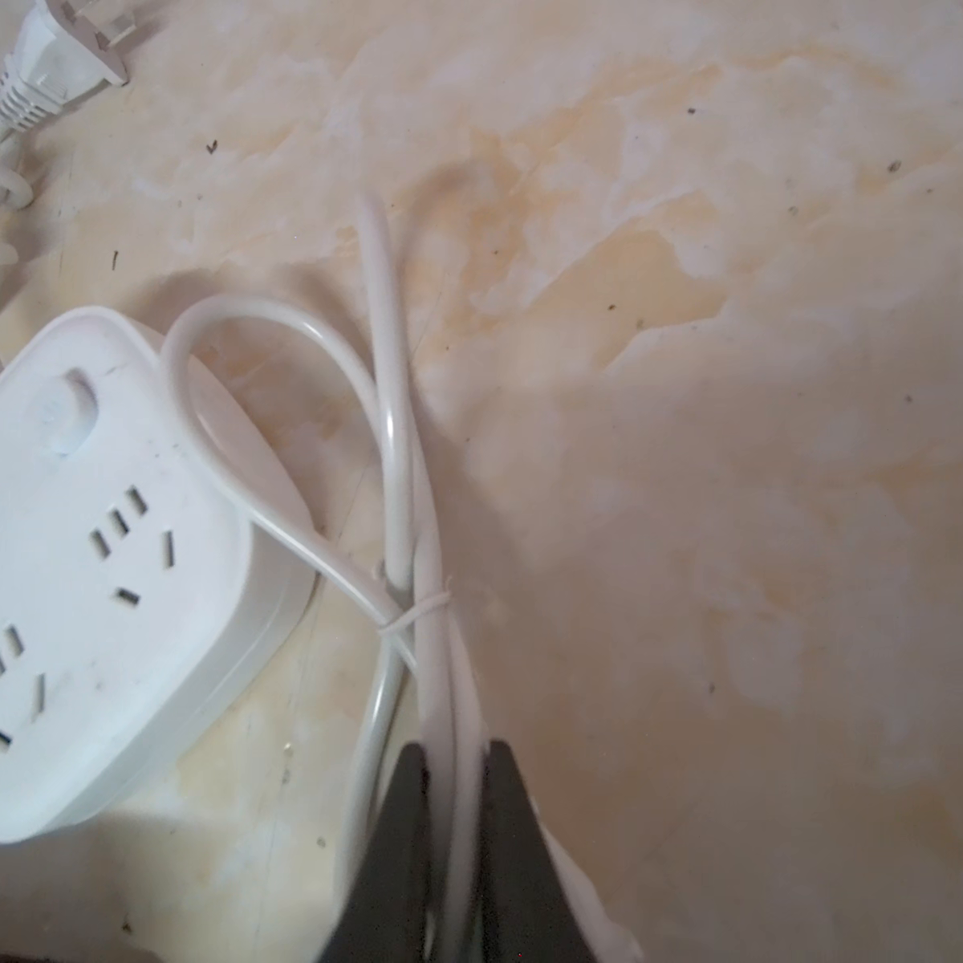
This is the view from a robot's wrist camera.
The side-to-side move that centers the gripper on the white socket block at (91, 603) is 0.074m left.
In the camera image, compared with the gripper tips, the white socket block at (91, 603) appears higher.
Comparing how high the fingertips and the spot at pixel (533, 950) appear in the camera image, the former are higher.
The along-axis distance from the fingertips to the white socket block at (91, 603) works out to 0.030m.
